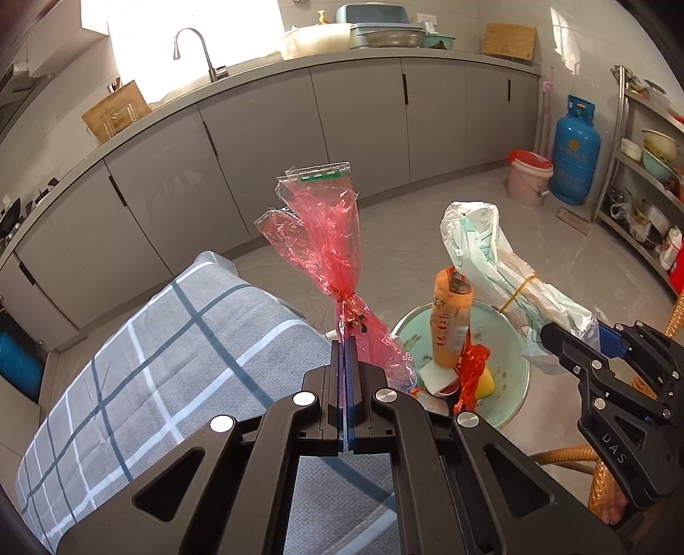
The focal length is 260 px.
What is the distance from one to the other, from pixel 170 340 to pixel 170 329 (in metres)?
0.02

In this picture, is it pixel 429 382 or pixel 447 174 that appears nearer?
pixel 429 382

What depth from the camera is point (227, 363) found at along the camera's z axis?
0.852 feet

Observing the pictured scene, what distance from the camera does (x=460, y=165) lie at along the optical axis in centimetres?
129.5

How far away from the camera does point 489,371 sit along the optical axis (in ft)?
1.33

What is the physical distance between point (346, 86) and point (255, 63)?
25.60 inches

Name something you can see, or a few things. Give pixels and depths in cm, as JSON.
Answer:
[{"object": "orange packet", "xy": [451, 325], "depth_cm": 36.7}, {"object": "red scrap", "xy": [473, 376], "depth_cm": 35.7}]

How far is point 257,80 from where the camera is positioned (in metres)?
0.70

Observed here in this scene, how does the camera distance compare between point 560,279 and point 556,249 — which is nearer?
point 560,279

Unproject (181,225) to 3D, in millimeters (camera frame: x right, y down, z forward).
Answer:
(-657, -231, 945)

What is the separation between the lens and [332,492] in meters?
0.16

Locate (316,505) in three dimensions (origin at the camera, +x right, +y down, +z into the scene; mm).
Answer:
(-18, 181, 154)

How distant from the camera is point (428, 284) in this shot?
0.92 metres

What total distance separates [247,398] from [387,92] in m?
1.16

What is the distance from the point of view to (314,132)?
36.35 inches

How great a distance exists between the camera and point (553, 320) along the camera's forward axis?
0.12 m

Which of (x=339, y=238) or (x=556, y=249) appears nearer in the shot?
(x=339, y=238)

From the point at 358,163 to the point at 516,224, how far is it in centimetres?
81.5
